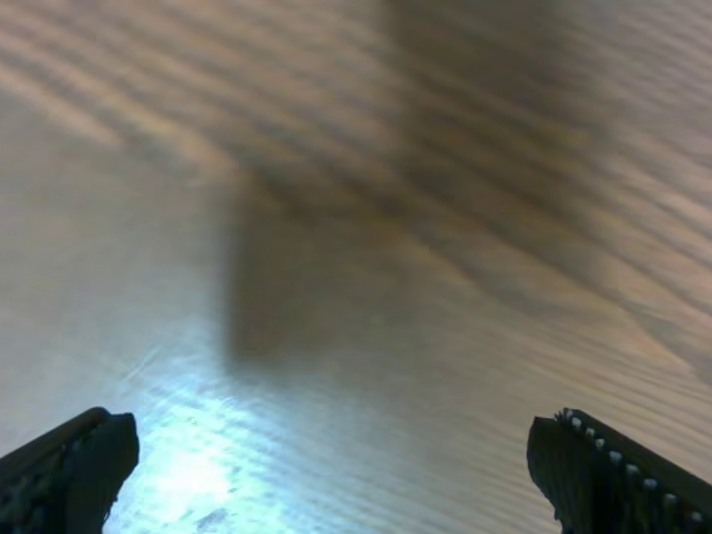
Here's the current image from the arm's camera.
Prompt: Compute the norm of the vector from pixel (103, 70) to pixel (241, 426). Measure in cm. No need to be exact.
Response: Roughly 13 centimeters.

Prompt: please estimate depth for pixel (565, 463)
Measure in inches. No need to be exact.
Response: Roughly 3 inches.

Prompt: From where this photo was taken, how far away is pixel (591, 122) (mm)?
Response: Roughly 177 millimeters.

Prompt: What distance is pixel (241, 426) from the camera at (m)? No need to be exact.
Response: Roughly 0.16 meters.

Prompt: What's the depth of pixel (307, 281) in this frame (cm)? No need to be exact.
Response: Roughly 17 centimeters.

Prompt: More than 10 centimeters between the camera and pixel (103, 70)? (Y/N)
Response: Y.

